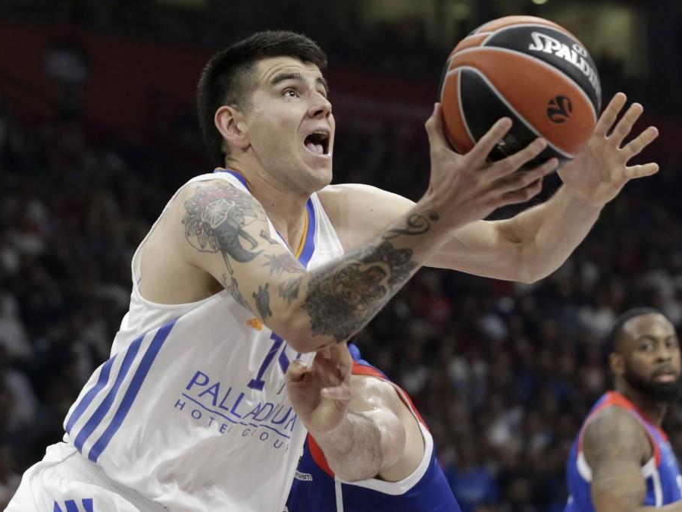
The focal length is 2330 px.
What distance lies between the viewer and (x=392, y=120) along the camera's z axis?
102 ft

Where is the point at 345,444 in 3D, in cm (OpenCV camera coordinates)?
(1, 53, 654)

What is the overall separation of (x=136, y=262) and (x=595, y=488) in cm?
407

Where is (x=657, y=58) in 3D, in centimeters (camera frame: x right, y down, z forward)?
(541, -337, 3970)

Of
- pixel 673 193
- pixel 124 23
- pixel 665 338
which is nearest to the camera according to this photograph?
pixel 665 338

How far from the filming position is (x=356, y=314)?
5.16 metres

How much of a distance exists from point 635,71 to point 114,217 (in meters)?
19.6

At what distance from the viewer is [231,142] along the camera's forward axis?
6748 millimetres

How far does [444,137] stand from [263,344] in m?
1.13

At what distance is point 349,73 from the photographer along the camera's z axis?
30549 mm

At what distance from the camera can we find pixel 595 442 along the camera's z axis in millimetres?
10413

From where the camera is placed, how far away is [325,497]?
26.0ft

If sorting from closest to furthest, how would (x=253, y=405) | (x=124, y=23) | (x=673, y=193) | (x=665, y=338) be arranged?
(x=253, y=405), (x=665, y=338), (x=124, y=23), (x=673, y=193)

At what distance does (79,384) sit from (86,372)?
28cm

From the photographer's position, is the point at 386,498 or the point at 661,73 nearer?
the point at 386,498

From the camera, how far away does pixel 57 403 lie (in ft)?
57.1

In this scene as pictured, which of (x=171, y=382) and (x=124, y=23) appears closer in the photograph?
(x=171, y=382)

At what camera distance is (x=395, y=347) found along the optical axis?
2218cm

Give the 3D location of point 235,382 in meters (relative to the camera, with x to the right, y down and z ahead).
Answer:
(-0.28, 0.34, 6.18)

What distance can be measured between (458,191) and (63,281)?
14919mm

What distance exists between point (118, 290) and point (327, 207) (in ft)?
42.5

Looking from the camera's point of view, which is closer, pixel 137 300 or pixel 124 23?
pixel 137 300

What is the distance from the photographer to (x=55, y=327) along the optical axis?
18.6m
